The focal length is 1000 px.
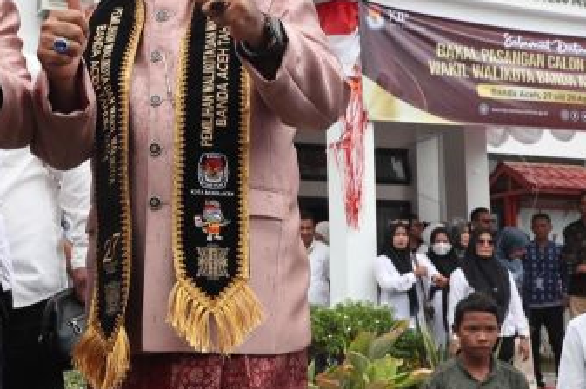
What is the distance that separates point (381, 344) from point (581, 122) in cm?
488

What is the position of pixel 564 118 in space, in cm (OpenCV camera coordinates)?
(267, -76, 1039)

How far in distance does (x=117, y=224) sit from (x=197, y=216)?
197mm

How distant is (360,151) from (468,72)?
151 cm

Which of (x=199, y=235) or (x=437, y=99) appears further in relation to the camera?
(x=437, y=99)

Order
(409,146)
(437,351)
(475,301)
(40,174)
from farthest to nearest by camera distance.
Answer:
(409,146) → (437,351) → (475,301) → (40,174)

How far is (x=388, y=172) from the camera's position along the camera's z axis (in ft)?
46.1

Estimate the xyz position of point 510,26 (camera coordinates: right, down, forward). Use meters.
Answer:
(2.21, -1.73, 10.62)

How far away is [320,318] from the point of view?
8.10m

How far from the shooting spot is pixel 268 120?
2432 mm

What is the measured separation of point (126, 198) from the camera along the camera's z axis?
231 cm

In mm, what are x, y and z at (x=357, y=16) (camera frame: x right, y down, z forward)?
(564, -1587, 8997)

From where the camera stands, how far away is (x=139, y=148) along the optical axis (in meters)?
2.37

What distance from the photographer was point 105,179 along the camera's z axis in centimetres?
238

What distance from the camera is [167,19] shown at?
8.14 feet

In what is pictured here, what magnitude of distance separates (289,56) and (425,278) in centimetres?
719

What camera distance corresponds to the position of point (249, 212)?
2.32 metres

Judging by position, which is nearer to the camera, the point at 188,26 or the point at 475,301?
the point at 188,26

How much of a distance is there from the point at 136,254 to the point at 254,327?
33cm

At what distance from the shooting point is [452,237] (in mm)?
9463

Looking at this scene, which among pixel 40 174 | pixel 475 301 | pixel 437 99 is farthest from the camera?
pixel 437 99

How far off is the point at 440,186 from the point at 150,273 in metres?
11.1

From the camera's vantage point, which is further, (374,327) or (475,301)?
(374,327)
